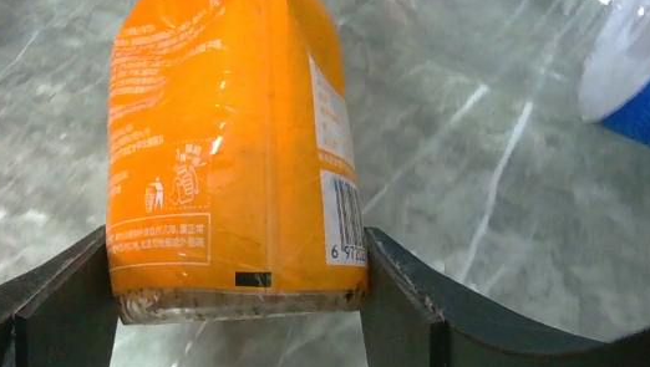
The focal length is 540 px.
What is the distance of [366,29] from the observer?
0.179 meters

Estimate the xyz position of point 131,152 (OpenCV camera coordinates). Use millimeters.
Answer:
(-44, -7, 119)

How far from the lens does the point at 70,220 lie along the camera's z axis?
17.2 cm

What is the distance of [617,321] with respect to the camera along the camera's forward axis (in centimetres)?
16.8

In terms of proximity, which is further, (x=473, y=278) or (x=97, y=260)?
(x=473, y=278)

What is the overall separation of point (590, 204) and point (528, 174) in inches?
0.78

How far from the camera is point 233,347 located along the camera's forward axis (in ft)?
0.549

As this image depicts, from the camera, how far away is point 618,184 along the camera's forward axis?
17.3 centimetres

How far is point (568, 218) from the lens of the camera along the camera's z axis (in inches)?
6.75

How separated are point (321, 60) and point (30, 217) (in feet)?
0.375

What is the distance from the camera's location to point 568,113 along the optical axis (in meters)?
0.175

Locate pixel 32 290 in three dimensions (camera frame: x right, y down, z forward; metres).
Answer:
(-0.052, 0.019, 0.091)

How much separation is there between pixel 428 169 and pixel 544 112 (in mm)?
40

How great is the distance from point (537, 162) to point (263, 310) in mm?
104

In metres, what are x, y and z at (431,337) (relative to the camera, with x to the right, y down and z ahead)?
(0.016, 0.024, 0.086)

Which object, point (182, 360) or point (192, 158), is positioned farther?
point (182, 360)

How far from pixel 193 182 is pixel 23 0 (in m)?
0.126

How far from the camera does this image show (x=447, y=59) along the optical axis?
178 millimetres

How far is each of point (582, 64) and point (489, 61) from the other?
2.8cm

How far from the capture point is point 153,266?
11.0 centimetres
